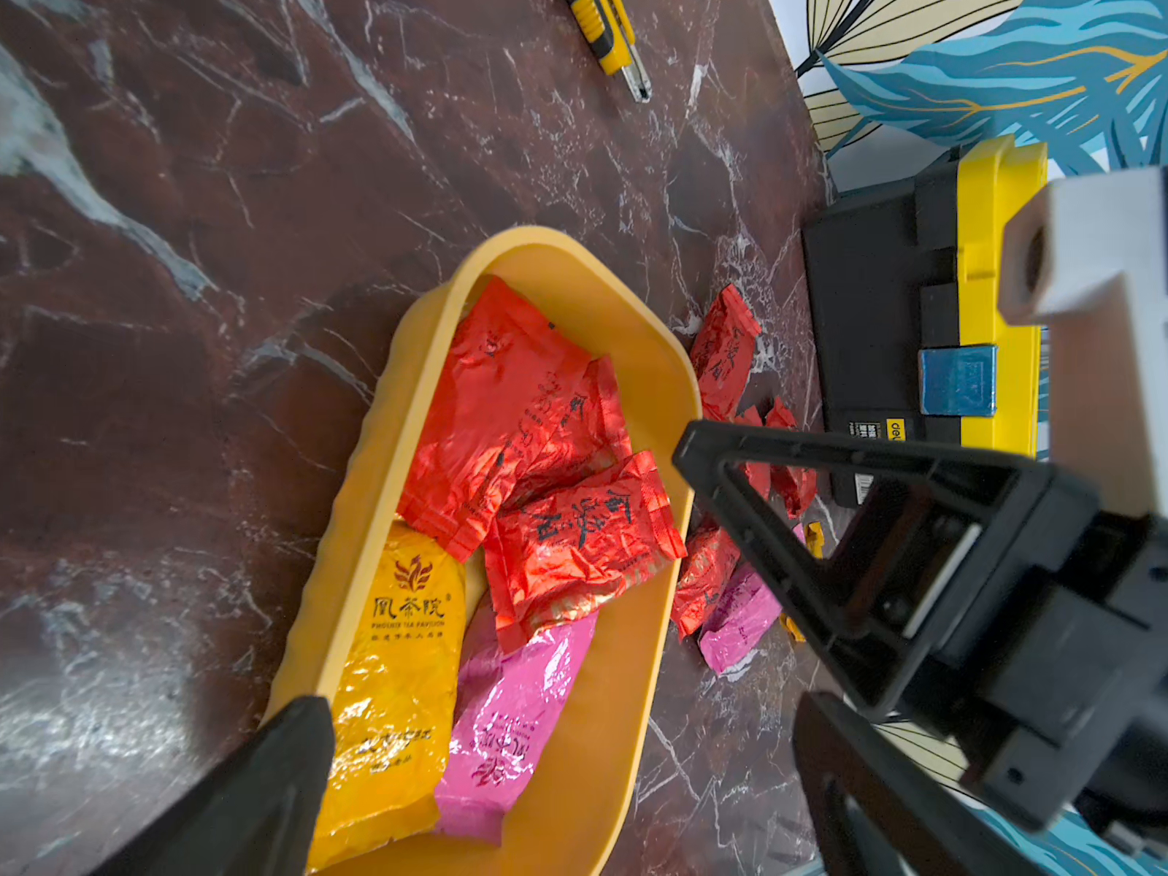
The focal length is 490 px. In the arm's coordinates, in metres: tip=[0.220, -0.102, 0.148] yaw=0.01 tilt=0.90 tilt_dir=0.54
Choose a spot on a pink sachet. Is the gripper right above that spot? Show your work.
Pink sachet: at (512, 688)
Spot straight below the gripper: (300, 564)
Error right in the image ≈ 0.072 m
Error up in the image ≈ -0.061 m
Image right, in the arm's axes = (cos(yaw), sin(yaw)) = (cos(0.01), sin(0.01)) = (1.000, 0.010)
Image up, in the arm's axes = (-sin(yaw), cos(yaw)) = (-0.010, 1.000)
Move = error right × image right + error up × image up = 0.072 × (1.000, 0.010) + (-0.061) × (-0.010, 1.000) = (0.073, -0.060) m
Target = tip + move = (0.220, -0.102) + (0.073, -0.060) = (0.293, -0.162) m
Length of the move = √(0.073² + (-0.060)²) = 0.094 m
Lined up (within 0.02 m)? 0.094 ≥ 0.02, so no
